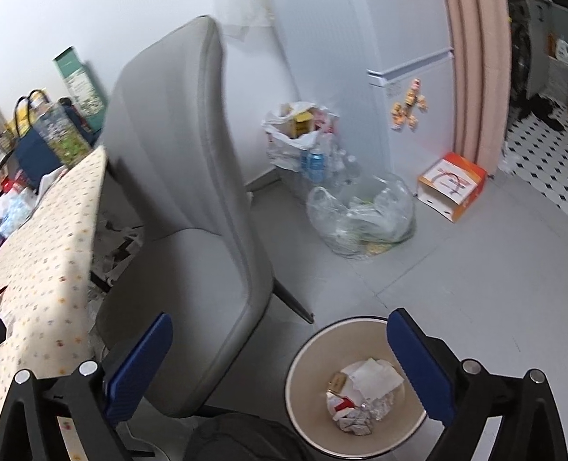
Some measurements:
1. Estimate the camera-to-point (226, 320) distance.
From where the picture was taken, point (226, 320) is about 18.8 inches away.
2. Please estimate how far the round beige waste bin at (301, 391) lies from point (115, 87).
As the crow flies, the round beige waste bin at (301, 391) to point (115, 87) is 30.9 inches.
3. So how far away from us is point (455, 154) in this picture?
The distance from the camera to point (455, 154) is 39.2 inches.
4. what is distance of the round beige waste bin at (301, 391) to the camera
The round beige waste bin at (301, 391) sits 16.8 inches from the camera.
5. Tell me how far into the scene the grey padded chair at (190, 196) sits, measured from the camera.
The camera sees the grey padded chair at (190, 196) at a depth of 23.5 inches.
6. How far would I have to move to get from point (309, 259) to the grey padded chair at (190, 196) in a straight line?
The estimated distance from the grey padded chair at (190, 196) to point (309, 259) is 22.5 inches.
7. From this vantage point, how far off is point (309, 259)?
From the viewpoint of this photo, point (309, 259) is 40.8 inches away.
